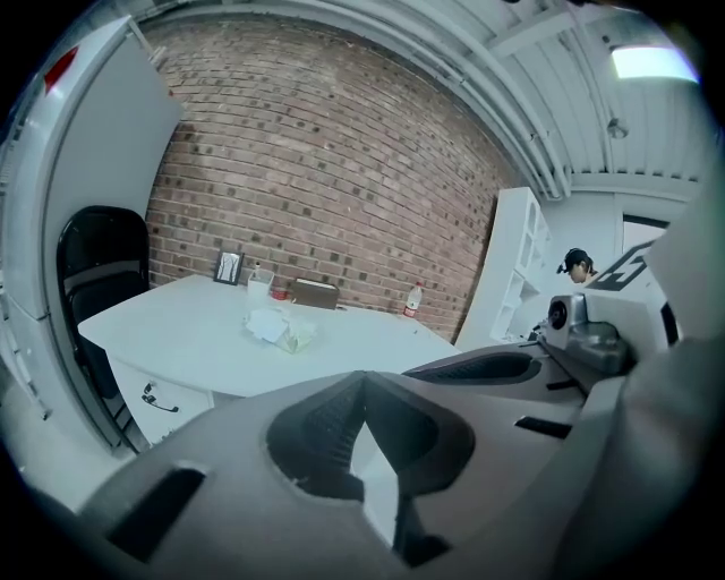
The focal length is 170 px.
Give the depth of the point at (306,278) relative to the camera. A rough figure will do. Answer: It's 0.81 m away.
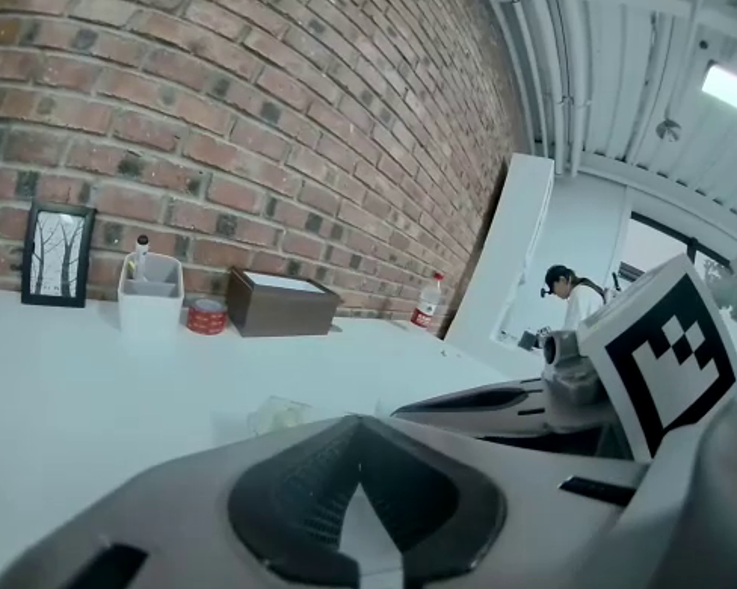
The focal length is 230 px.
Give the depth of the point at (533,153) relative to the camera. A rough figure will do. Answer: It's 1.89 m away.
